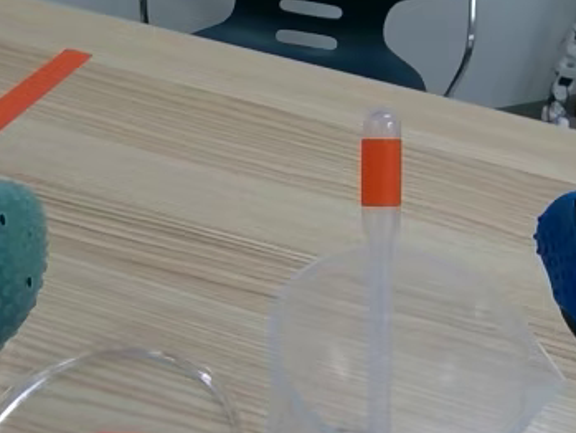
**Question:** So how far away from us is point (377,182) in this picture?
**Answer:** ~19.4 centimetres

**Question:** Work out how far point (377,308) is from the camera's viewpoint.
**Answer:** ~20.0 centimetres

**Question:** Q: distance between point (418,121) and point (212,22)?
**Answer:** ~85.6 centimetres

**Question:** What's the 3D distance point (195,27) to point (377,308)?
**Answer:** ~111.6 centimetres

